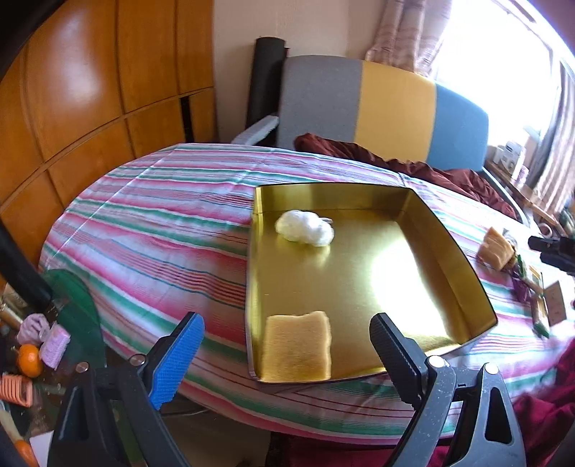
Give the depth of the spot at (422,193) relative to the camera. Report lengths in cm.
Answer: The camera is 44.1 centimetres from the spot at (422,193).
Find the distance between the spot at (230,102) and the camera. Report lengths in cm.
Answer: Roughly 115.4 centimetres from the viewpoint.
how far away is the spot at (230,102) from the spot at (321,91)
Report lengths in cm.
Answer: About 65.2 centimetres apart.
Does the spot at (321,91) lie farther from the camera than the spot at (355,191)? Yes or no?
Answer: yes
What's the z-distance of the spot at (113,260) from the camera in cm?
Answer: Somewhere near 27.9 centimetres.
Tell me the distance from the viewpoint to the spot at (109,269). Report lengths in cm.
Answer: Its depth is about 26.6 centimetres.
